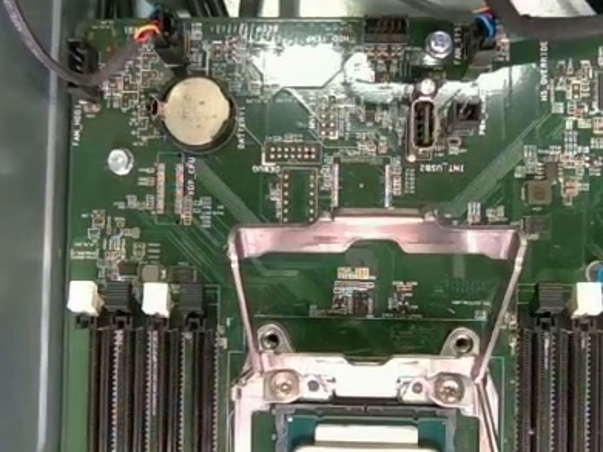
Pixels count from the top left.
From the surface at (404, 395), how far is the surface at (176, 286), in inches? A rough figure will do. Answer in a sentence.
The distance from the surface at (404, 395) to the surface at (176, 286) is 3 inches.
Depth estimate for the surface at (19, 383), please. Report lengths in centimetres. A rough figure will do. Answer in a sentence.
Relative to the camera, the surface at (19, 383) sits at a depth of 16 centimetres.
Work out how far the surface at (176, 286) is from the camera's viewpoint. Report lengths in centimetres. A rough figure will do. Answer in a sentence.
The range from the camera to the surface at (176, 286) is 18 centimetres.
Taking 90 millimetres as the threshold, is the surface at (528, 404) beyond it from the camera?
yes
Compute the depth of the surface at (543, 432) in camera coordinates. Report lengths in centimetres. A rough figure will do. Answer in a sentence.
The camera sees the surface at (543, 432) at a depth of 17 centimetres.
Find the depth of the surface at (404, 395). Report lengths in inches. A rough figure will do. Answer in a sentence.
The camera sees the surface at (404, 395) at a depth of 7 inches.
